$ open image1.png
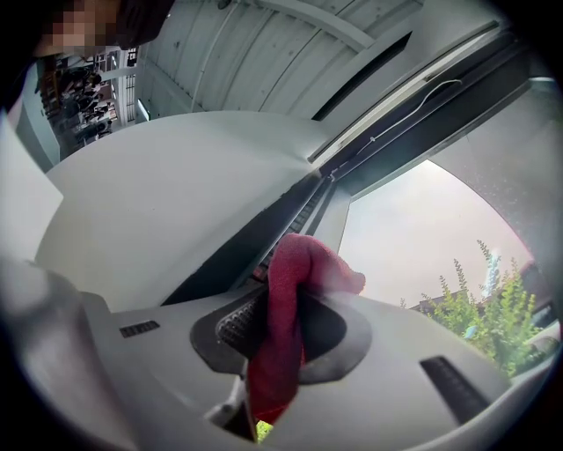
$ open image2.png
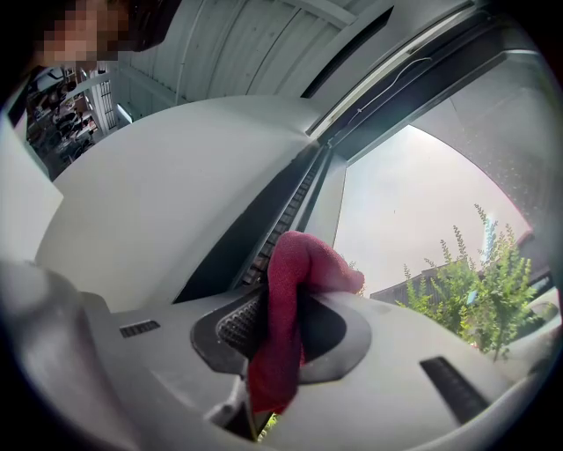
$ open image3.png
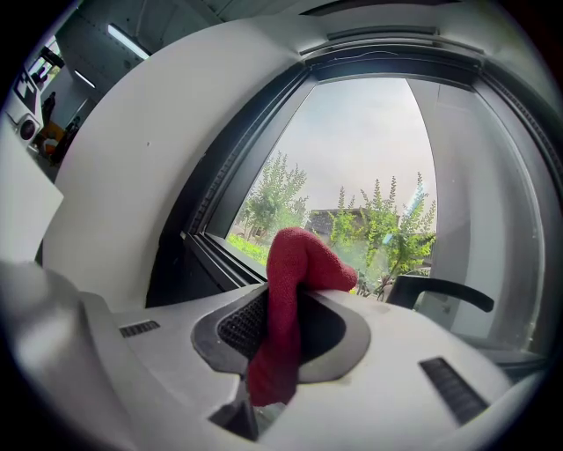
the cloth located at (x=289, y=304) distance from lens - 8.2 cm
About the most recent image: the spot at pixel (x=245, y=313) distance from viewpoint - 6.6 cm
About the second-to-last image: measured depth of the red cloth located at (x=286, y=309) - 8.7 cm
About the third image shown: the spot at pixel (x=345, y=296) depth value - 7.2 cm
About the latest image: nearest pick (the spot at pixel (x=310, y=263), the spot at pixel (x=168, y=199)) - The spot at pixel (x=310, y=263)
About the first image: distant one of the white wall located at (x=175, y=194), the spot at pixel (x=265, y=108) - The spot at pixel (x=265, y=108)
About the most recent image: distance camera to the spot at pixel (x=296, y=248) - 9.4 cm
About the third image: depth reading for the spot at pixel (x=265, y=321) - 8.5 cm
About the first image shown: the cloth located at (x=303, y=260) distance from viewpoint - 9.6 cm
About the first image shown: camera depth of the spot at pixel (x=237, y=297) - 7.2 cm
